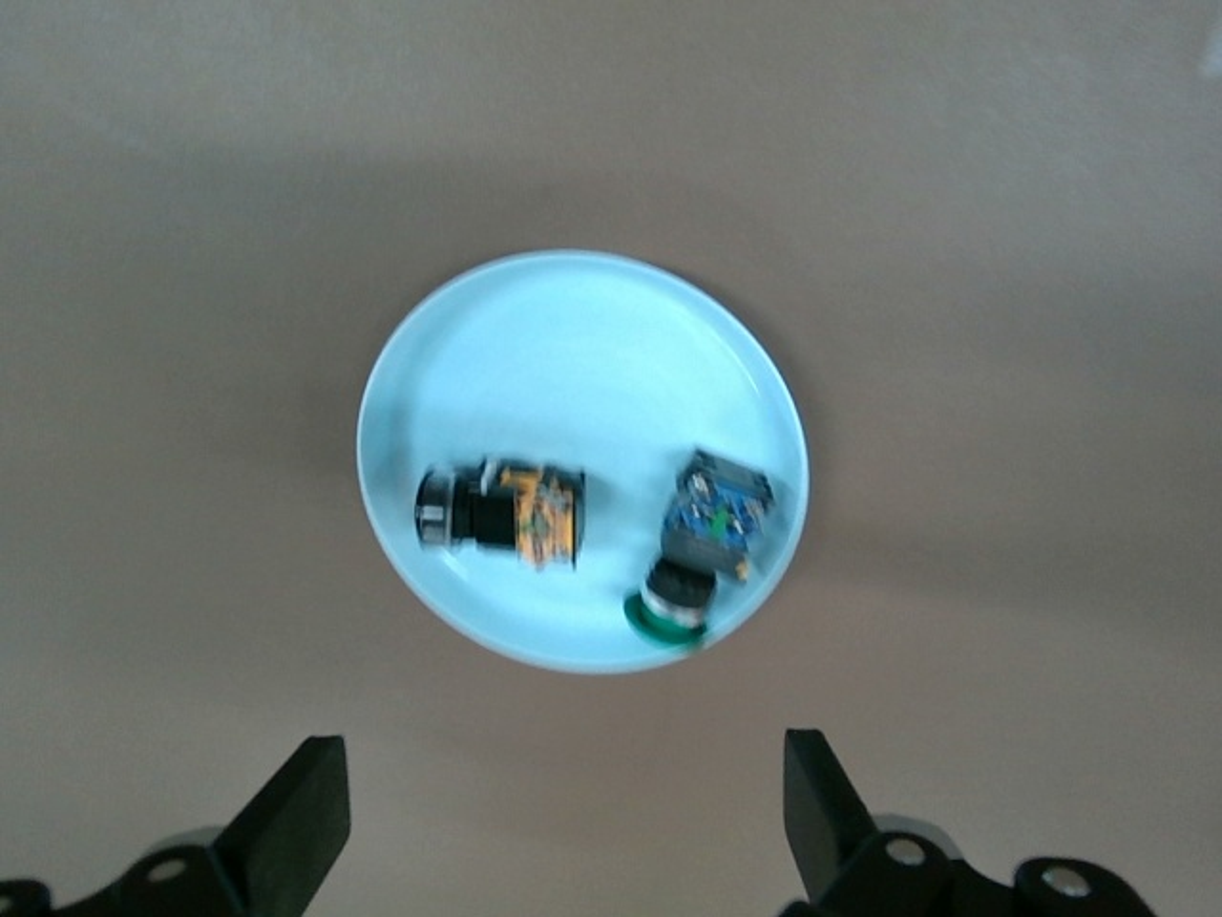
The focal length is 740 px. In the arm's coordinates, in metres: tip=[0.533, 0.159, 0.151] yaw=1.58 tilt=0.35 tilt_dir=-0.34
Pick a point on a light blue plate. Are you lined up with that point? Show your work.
Light blue plate: pixel (552, 344)
Spot straight below the gripper: (638, 461)
Error right in the image ≈ -0.034 m
Error up in the image ≈ 0.049 m
Image right, in the arm's axes = (cos(yaw), sin(yaw)) = (cos(1.58), sin(1.58)) = (-0.009, 1.000)
Image up, in the arm's axes = (-sin(yaw), cos(yaw)) = (-1.000, -0.009)
Move = error right × image right + error up × image up = -0.034 × (-0.009, 1.000) + 0.049 × (-1.000, -0.009) = (-0.049, -0.034) m
Goal = tip + move = (0.533, 0.159) + (-0.049, -0.034) = (0.484, 0.125) m
Length of the move = √((-0.049)² + (-0.034)²) = 0.060 m
Lined up (within 0.02 m)? 0.060 ≥ 0.02, so no
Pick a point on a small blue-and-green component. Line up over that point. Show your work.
Small blue-and-green component: pixel (709, 537)
Spot straight below the gripper: (638, 461)
Error right in the image ≈ 0.031 m
Error up in the image ≈ -0.020 m
Image right, in the arm's axes = (cos(yaw), sin(yaw)) = (cos(1.58), sin(1.58)) = (-0.009, 1.000)
Image up, in the arm's axes = (-sin(yaw), cos(yaw)) = (-1.000, -0.009)
Move = error right × image right + error up × image up = 0.031 × (-0.009, 1.000) + (-0.020) × (-1.000, -0.009) = (0.020, 0.031) m
Goal = tip + move = (0.533, 0.159) + (0.020, 0.031) = (0.553, 0.190) m
Length of the move = √(0.020² + 0.031²) = 0.037 m
Already lined up (within 0.02 m)? 0.037 ≥ 0.02, so no
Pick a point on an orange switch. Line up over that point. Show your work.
Orange switch: pixel (508, 512)
Spot straight below the gripper: (638, 461)
Error right in the image ≈ -0.049 m
Error up in the image ≈ -0.013 m
Image right, in the arm's axes = (cos(yaw), sin(yaw)) = (cos(1.58), sin(1.58)) = (-0.009, 1.000)
Image up, in the arm's axes = (-sin(yaw), cos(yaw)) = (-1.000, -0.009)
Move = error right × image right + error up × image up = -0.049 × (-0.009, 1.000) + (-0.013) × (-1.000, -0.009) = (0.013, -0.049) m
Goal = tip + move = (0.533, 0.159) + (0.013, -0.049) = (0.546, 0.110) m
Length of the move = √(0.013² + (-0.049)²) = 0.051 m
Already lined up (within 0.02 m)? 0.051 ≥ 0.02, so no
